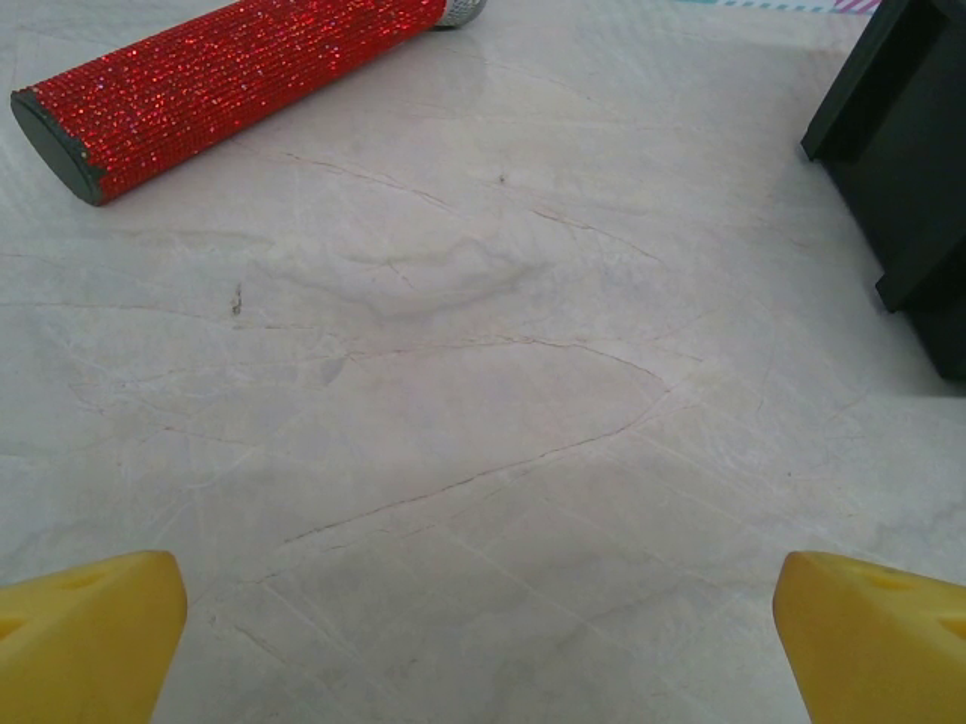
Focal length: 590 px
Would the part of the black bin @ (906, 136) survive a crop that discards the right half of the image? no
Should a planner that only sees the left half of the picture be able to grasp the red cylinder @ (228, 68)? yes
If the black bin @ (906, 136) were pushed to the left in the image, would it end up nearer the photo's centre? yes
